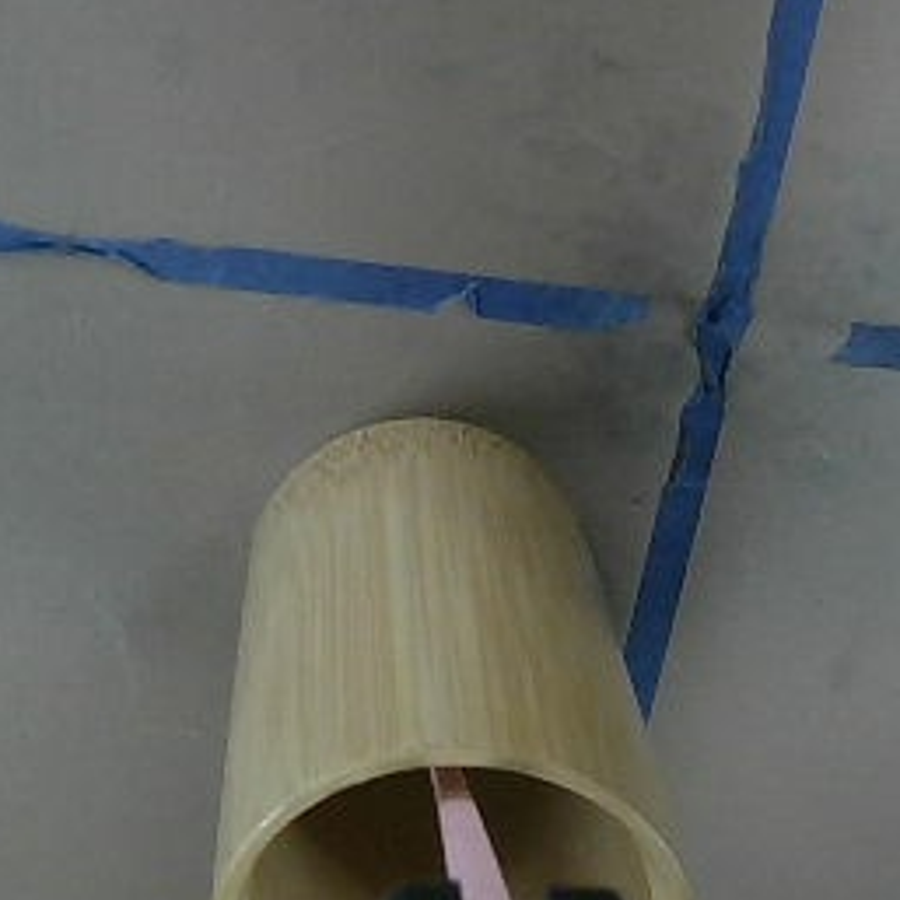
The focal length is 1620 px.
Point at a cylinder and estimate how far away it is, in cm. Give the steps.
Position in the image: (425, 614)
Edges: (230, 752), (634, 710)
Size in the image = √((634 - 230)² + (752 - 710)²) = 406 px
Physical size ≈ 7.1 cm
Depth = focal length × physical size / size in the image = 1620 × 7.1 / 406 = 28.3 cm
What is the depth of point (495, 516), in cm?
32.5
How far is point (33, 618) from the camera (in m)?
0.385
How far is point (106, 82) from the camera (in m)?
0.334
